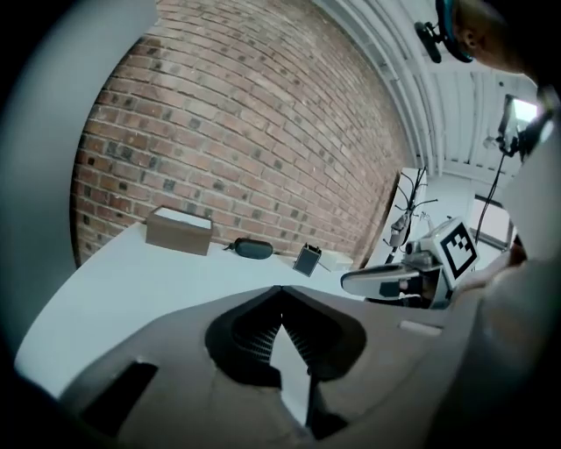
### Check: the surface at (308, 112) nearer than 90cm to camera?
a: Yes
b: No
a

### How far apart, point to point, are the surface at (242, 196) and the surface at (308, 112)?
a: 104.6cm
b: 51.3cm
b

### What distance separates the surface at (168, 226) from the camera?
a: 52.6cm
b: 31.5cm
b

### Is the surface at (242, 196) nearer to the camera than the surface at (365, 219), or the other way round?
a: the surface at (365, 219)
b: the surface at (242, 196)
b

